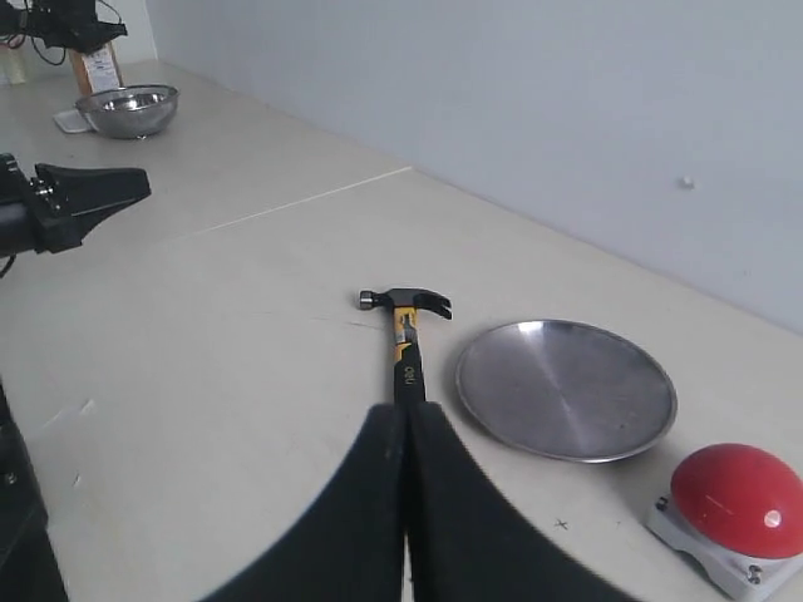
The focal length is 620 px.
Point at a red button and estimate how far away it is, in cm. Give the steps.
Pixel: (740, 496)
Opposite edges: (737, 444), (737, 551)
Apparent size = 551 - 444 = 107 px
Physical size ~ 7.2 cm
Depth = focal length * physical size / apparent size = 620 * 7.2 / 107 = 41.7 cm
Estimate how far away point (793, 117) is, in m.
0.61
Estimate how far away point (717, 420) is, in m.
0.57
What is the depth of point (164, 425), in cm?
58.2
